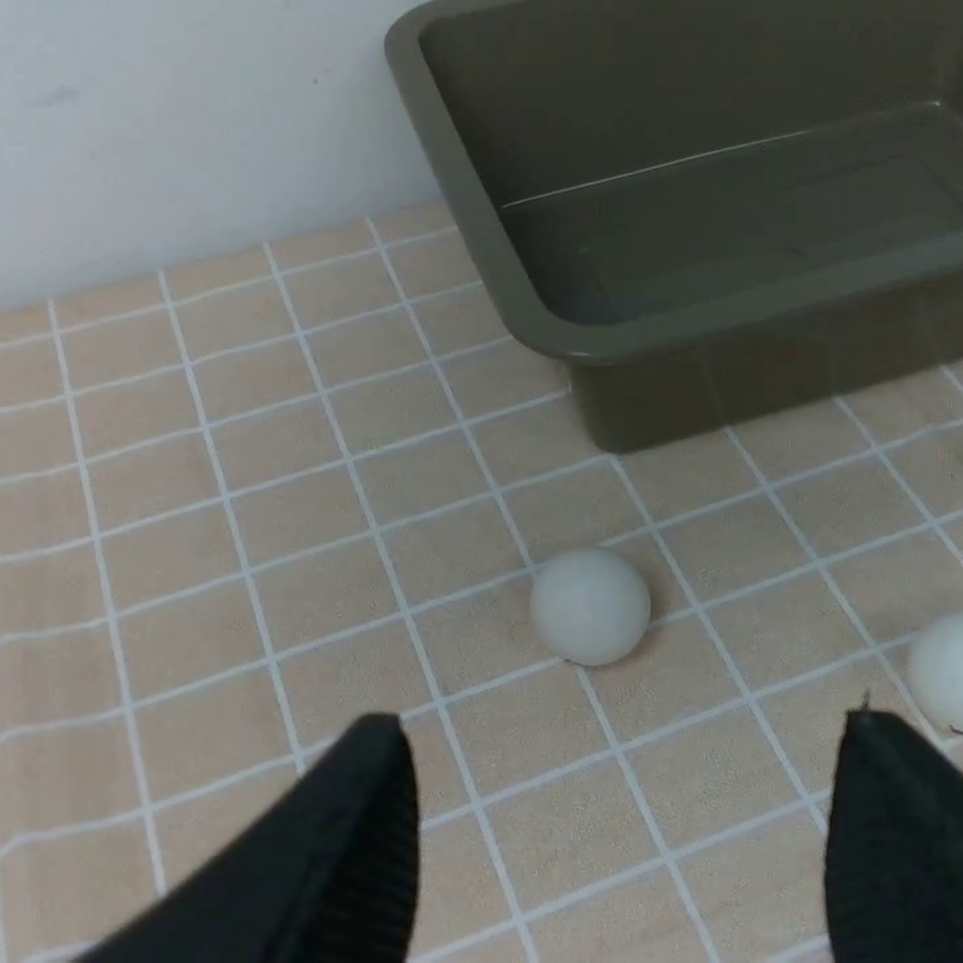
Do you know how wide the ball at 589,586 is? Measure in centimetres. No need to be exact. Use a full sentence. The breadth of the ball at 589,586 is about 4cm.
